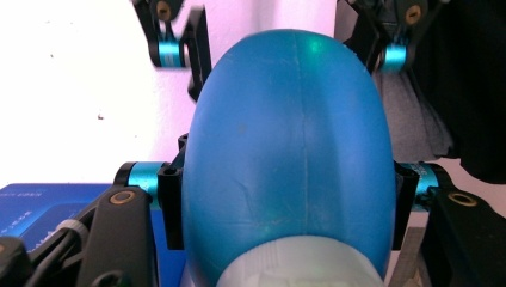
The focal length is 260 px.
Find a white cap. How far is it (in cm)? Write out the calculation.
Location: (306, 261)
Edges: (233, 261), (369, 261)
Span in pixels = 369 − 233 = 136 px
Actual span ≈ 3.0 cm
Distance from the camera = focal length × actual span ÷ span in pixels = 260 × 3.0 ÷ 136 = 5.7 cm
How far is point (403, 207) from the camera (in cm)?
8.5
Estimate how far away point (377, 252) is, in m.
0.07
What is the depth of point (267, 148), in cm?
6.5
